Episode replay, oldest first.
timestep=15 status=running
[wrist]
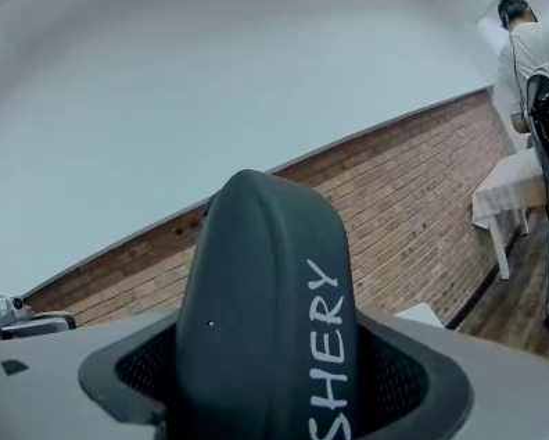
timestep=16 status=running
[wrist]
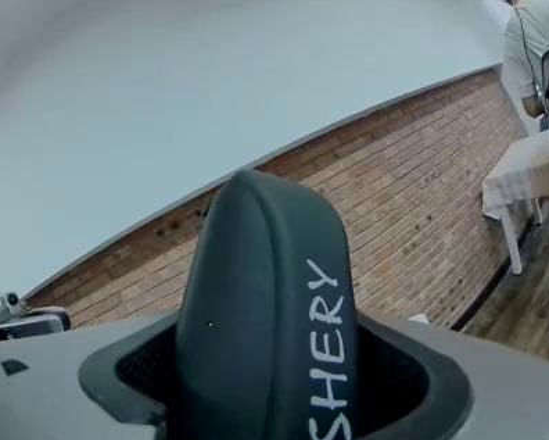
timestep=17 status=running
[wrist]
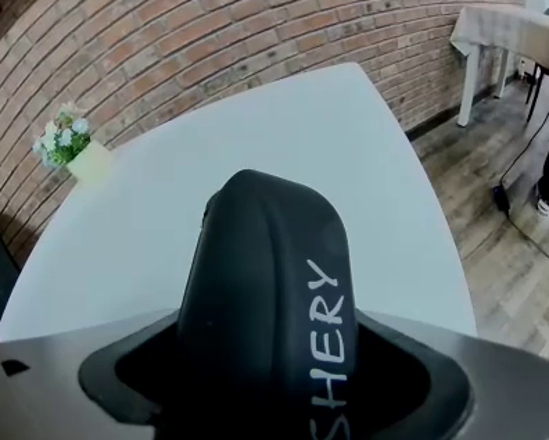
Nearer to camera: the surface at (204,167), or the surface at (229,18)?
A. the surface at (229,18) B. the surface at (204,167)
B
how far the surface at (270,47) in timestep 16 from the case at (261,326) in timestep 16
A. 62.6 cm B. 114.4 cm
B
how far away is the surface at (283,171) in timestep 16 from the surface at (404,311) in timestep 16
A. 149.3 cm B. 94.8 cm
B
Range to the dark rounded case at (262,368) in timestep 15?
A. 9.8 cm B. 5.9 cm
B
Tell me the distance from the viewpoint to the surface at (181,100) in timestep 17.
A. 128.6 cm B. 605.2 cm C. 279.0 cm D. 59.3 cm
D
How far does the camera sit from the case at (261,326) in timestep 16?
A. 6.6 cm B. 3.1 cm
A
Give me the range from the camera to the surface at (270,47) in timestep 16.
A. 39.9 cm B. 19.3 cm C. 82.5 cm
C
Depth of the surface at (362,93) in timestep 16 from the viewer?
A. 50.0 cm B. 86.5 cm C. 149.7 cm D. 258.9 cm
B
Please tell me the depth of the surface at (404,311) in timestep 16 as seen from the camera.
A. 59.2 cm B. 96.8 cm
B
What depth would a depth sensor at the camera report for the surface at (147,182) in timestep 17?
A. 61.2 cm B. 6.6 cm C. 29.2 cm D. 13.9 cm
C
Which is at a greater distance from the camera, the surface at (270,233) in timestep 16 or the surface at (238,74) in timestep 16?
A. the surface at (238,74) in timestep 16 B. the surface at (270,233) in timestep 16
A
